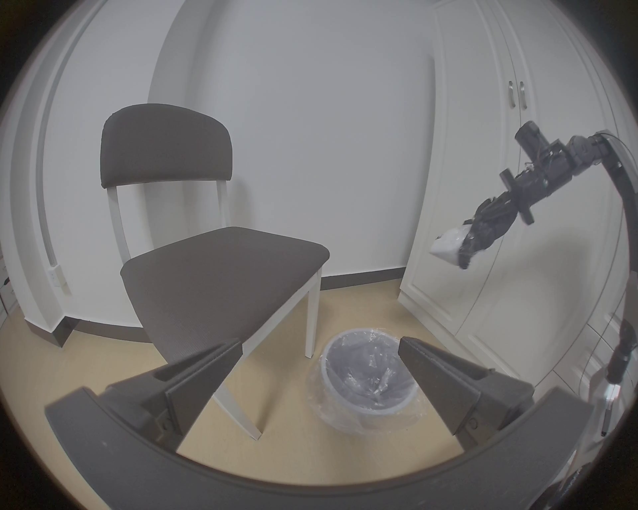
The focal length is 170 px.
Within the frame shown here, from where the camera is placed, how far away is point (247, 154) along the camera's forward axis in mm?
604

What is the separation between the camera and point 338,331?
0.72 metres

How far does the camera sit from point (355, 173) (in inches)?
30.65

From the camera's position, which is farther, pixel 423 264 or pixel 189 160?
pixel 423 264

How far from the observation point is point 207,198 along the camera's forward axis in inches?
24.36

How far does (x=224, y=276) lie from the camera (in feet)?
0.85

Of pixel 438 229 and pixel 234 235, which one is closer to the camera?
pixel 234 235

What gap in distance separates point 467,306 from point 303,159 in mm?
916

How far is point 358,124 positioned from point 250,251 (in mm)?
761

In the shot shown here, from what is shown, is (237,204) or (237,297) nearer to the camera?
(237,297)

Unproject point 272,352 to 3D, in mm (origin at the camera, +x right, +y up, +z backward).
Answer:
(-177, -370, -590)

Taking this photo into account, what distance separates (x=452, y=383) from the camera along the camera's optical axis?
4.4cm

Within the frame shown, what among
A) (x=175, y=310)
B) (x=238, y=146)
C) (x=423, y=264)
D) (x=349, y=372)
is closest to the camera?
(x=175, y=310)

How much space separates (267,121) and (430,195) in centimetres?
77.7

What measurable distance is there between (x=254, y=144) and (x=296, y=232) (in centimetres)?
43.1

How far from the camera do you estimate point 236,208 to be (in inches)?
26.73

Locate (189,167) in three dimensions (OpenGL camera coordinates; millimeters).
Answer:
(-344, 234, -357)

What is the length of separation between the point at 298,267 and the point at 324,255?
0.308ft

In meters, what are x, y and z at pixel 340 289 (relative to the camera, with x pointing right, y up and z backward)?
(0.134, -0.208, -1.025)

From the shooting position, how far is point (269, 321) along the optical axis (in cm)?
25.7

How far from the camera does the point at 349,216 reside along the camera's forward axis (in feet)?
2.84

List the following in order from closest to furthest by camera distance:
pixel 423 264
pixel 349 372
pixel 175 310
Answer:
pixel 175 310
pixel 349 372
pixel 423 264

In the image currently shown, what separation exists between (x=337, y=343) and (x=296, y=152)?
724 mm
